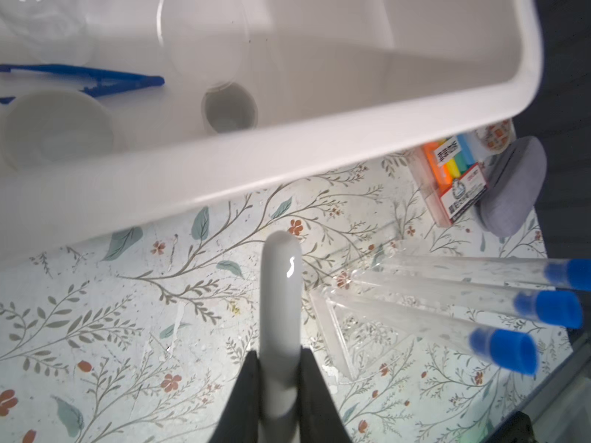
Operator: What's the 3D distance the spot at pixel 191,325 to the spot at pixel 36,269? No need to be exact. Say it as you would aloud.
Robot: one hundred sixteen millimetres
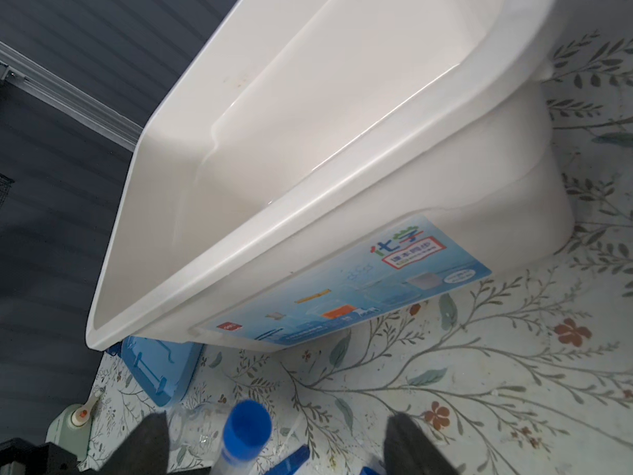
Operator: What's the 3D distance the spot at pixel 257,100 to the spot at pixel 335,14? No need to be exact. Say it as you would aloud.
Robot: one hundred one millimetres
